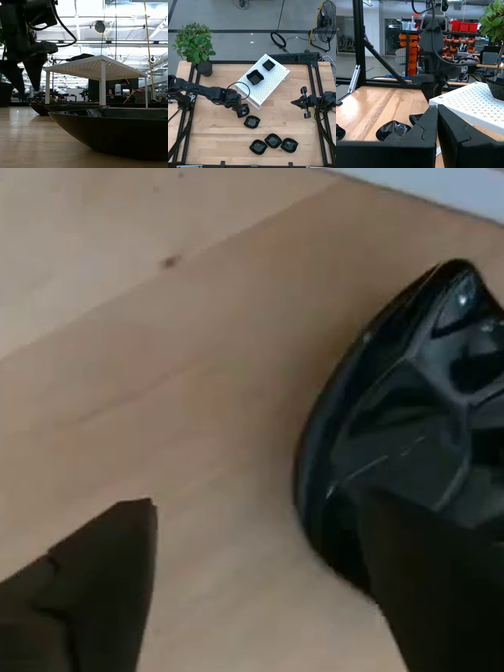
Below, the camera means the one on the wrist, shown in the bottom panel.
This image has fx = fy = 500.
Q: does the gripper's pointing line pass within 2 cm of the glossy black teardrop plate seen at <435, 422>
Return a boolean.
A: False
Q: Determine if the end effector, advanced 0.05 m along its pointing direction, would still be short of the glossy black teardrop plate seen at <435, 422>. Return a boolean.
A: False
